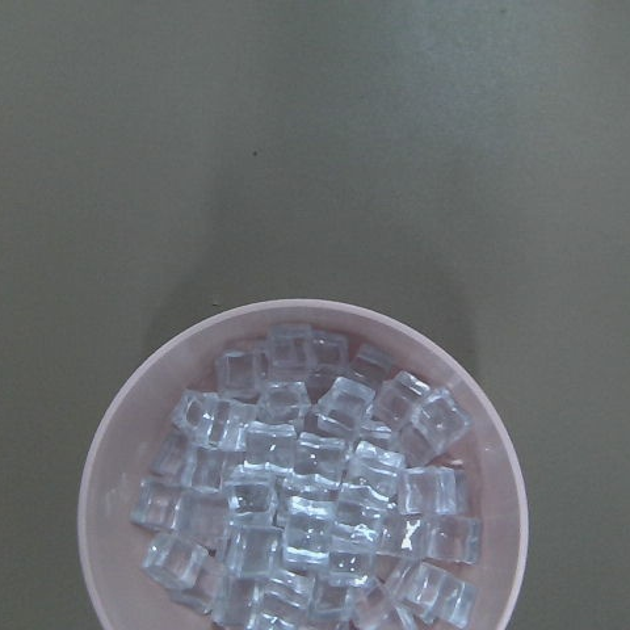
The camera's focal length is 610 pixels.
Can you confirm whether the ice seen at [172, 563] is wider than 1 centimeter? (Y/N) Y
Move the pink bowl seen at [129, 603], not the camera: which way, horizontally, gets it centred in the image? right
